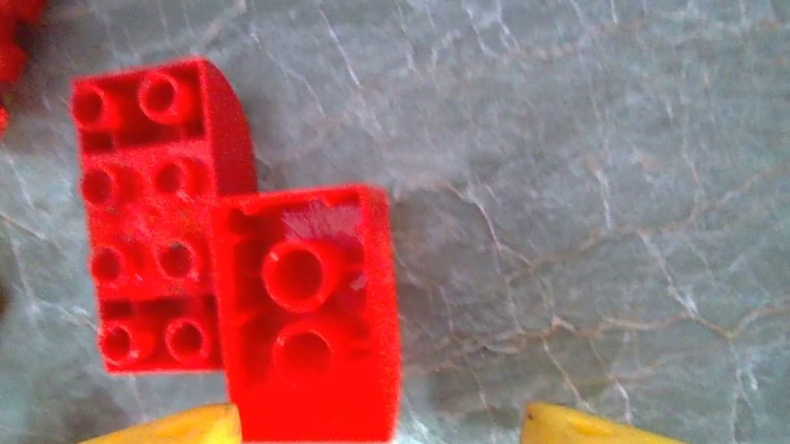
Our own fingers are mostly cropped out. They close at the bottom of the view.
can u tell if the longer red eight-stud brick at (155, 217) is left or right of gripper left
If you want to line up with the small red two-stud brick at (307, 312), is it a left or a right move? left
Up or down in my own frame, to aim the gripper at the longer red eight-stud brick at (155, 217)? up
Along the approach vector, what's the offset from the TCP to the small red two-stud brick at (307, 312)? around 1.4 cm
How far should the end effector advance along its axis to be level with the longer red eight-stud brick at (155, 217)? around 2.6 cm
